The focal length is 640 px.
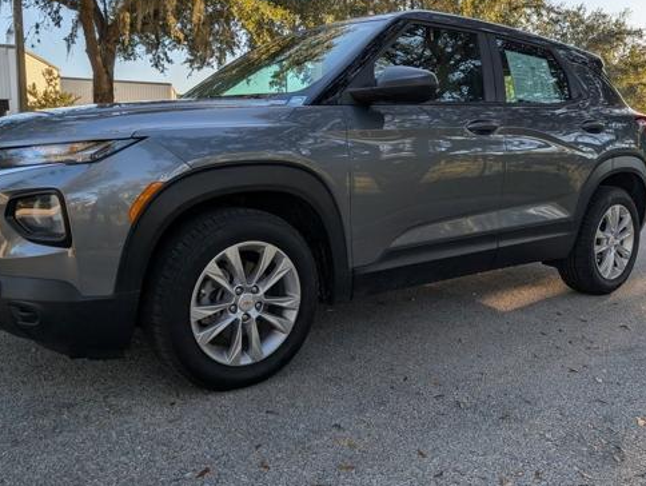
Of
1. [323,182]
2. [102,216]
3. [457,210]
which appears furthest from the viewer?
[457,210]

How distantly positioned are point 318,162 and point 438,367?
4.36 feet

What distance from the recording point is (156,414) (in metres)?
2.89

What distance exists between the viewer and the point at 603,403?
3.11 metres

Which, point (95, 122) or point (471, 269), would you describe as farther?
point (471, 269)

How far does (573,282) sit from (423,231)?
195cm

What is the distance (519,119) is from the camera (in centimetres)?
411

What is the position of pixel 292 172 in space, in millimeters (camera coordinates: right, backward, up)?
(-145, -3074, 339)

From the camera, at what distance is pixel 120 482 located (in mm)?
2364

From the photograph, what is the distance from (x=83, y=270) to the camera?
2.64 m

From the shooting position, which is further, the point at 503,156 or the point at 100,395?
the point at 503,156

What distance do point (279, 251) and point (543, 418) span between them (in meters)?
1.45

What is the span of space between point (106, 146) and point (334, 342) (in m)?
1.89

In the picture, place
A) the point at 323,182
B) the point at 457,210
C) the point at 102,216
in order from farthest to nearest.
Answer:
1. the point at 457,210
2. the point at 323,182
3. the point at 102,216

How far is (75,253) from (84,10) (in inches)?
458

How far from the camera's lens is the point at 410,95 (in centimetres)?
321

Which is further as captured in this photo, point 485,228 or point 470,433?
point 485,228

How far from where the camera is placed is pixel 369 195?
3353mm

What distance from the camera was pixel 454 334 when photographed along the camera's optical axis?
410 centimetres

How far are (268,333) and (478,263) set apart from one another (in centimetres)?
151

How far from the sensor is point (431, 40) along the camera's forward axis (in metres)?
3.86

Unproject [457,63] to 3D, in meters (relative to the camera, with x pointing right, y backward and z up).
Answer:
(0.83, -3.97, 1.11)

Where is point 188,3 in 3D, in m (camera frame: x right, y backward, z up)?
(-2.50, -11.80, 4.47)
